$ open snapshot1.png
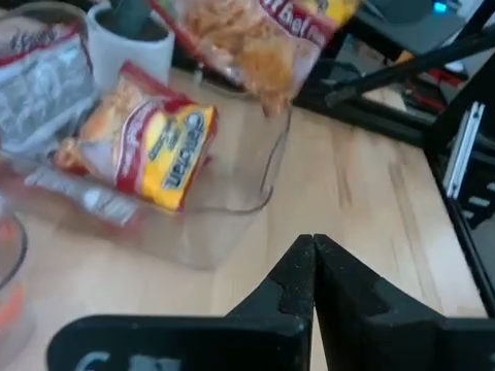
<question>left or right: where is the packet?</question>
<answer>left</answer>
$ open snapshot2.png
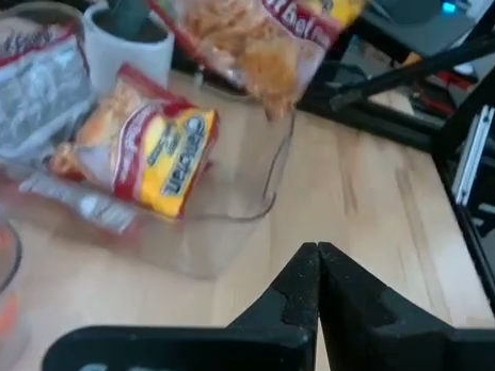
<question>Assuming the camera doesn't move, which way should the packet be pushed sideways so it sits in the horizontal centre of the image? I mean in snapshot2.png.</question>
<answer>right</answer>
